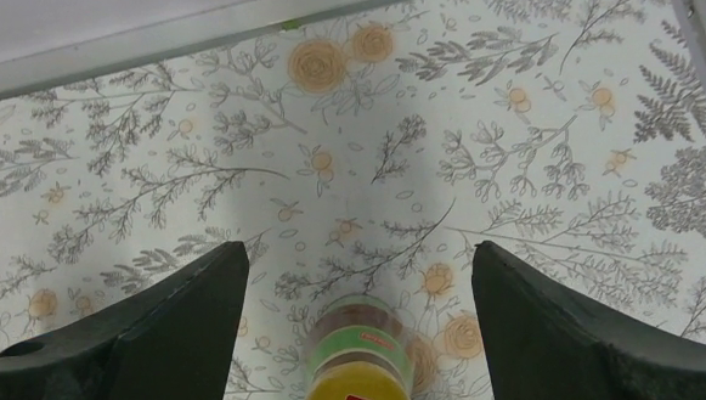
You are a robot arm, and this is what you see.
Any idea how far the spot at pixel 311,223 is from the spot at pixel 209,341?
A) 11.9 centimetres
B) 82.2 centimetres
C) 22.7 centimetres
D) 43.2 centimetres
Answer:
C
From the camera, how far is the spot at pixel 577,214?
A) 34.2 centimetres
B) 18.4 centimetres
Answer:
A
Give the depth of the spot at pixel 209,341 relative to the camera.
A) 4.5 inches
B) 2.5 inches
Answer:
A
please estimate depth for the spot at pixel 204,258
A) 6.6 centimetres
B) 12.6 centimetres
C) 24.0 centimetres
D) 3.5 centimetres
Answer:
B
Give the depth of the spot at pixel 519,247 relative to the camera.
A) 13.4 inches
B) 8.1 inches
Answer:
A
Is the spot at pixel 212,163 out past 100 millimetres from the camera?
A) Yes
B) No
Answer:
A
